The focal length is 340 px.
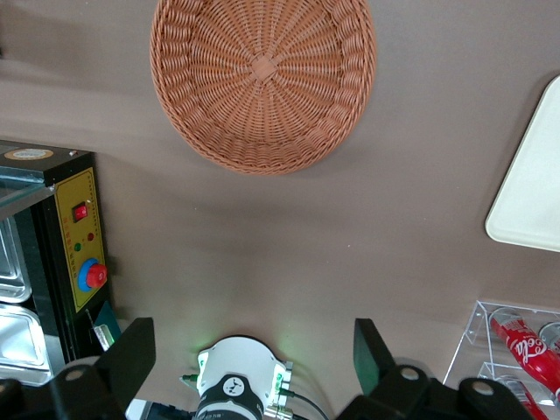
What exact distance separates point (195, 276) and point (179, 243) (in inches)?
2.98

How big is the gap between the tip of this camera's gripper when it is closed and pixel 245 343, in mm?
554

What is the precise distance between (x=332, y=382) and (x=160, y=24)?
0.735 m

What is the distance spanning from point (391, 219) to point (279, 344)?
1.160 ft

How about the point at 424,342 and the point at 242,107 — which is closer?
the point at 242,107

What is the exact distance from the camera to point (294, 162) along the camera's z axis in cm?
49.5

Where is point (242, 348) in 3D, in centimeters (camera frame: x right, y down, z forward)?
(-7.8, 26.4, 66.6)

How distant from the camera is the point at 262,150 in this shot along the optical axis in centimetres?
51.9

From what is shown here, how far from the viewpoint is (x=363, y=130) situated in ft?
1.688

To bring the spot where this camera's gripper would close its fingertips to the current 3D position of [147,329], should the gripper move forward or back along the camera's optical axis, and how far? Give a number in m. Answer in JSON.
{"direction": "back", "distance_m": 0.021}

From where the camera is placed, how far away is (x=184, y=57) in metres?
0.482

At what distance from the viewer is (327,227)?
0.587 m

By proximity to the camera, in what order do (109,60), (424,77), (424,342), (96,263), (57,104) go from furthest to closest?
(424,342)
(96,263)
(57,104)
(109,60)
(424,77)

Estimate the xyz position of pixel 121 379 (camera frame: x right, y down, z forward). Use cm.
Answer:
(-5.6, 5.8, 11.8)

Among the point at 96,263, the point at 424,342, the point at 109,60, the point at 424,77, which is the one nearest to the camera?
the point at 424,77

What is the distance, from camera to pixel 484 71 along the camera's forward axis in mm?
467

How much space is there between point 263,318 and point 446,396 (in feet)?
2.007

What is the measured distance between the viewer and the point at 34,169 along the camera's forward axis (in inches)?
18.21

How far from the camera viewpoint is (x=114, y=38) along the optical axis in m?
0.494

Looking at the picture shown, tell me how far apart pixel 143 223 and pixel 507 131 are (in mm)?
614

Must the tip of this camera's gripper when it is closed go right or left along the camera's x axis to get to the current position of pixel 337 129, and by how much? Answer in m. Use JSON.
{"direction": "right", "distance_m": 0.089}

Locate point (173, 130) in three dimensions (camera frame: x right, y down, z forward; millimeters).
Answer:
(-174, -134, 543)

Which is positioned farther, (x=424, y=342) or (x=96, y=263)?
(x=424, y=342)

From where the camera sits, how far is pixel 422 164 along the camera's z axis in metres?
0.528

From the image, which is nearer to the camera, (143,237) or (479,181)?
(479,181)

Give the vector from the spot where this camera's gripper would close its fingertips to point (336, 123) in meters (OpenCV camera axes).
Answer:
(0.089, -0.181, 0.317)

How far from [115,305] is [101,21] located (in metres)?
0.527
